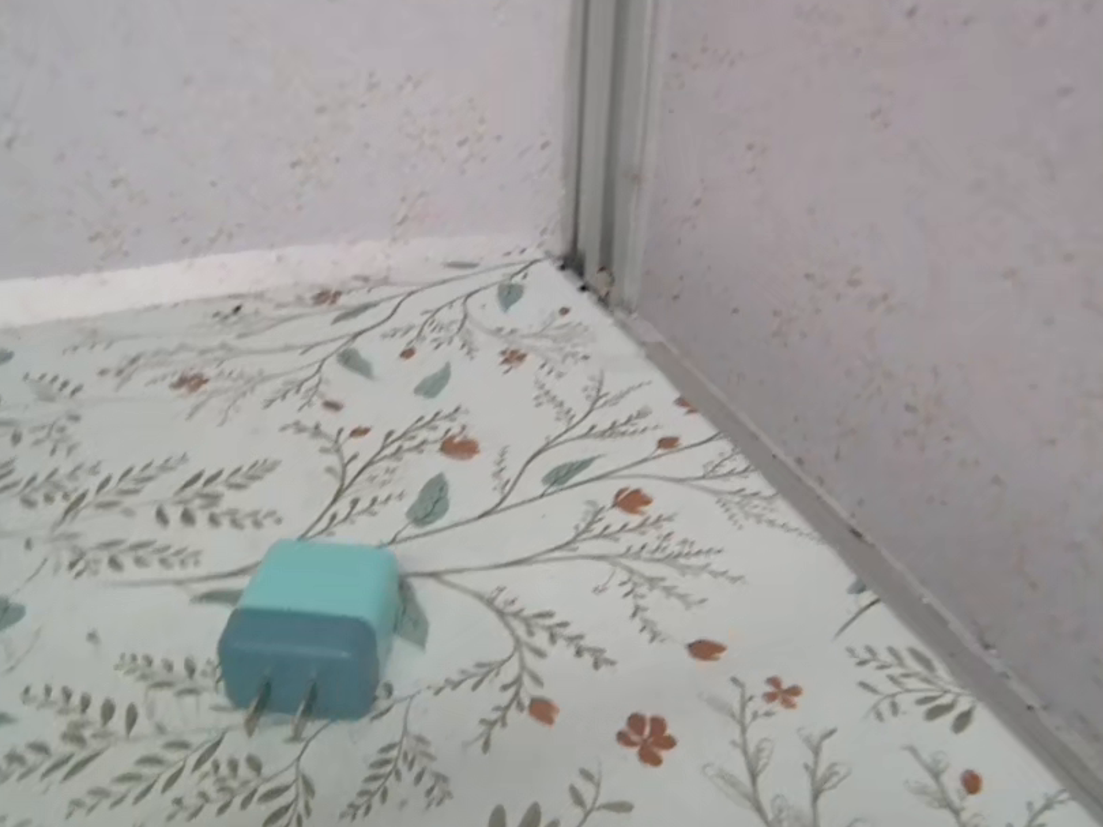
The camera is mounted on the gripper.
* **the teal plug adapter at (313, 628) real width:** 5cm
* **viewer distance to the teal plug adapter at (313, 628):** 25cm
